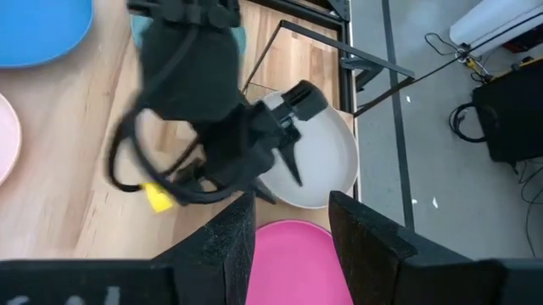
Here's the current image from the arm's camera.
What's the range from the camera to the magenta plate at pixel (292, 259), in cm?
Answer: 34.8 centimeters.
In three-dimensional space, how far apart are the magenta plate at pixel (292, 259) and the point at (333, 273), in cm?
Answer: 6.3 centimeters.
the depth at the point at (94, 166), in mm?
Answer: 362 millimeters.
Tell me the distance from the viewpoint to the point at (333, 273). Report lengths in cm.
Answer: 36.5 centimeters.
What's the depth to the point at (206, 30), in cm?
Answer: 16.5 centimeters.
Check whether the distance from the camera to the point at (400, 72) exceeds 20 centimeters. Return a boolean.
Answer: True
